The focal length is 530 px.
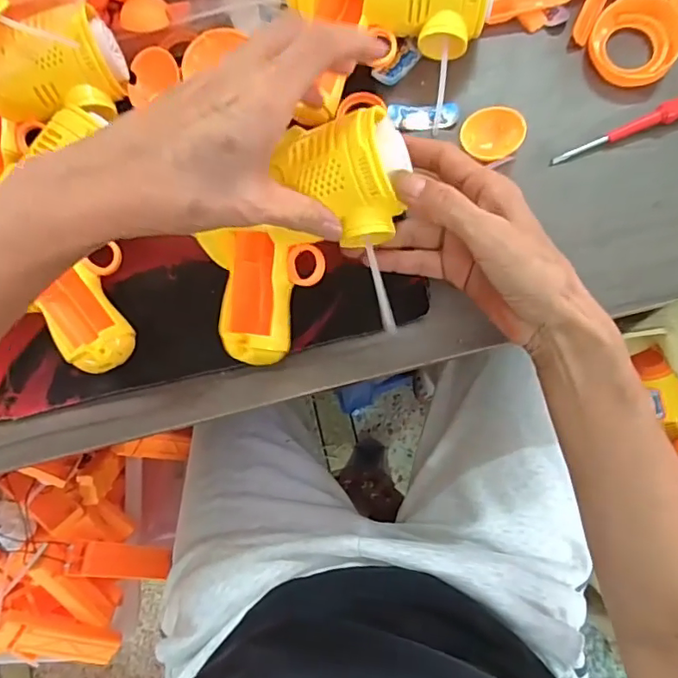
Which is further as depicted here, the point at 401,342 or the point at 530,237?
the point at 401,342

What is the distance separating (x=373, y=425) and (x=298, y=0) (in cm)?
78.4

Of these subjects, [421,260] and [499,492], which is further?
[499,492]

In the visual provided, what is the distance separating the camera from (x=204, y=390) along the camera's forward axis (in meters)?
0.36

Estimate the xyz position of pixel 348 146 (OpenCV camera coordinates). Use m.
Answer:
(0.005, -0.098, 0.281)

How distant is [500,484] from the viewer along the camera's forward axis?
43.1 centimetres

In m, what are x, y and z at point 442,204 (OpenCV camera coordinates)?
(0.053, -0.068, 0.276)

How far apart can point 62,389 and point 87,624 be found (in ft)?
0.96

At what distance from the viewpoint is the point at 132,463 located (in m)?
0.57

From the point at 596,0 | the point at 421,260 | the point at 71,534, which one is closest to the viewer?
the point at 421,260

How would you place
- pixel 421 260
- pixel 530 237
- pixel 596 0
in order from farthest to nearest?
pixel 596 0, pixel 421 260, pixel 530 237

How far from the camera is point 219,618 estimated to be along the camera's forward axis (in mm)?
421

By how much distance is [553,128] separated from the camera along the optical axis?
14.68 inches

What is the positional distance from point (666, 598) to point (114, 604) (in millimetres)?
508

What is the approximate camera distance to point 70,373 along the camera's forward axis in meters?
0.37

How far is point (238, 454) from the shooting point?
52.0cm

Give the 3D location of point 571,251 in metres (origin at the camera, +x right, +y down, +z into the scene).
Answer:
(0.156, -0.058, 0.357)

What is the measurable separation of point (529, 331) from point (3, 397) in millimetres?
345

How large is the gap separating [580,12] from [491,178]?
18.2cm

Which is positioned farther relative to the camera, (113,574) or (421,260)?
(113,574)

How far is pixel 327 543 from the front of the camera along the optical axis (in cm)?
42.9

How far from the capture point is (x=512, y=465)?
43.3 centimetres

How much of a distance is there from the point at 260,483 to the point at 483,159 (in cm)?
33.9
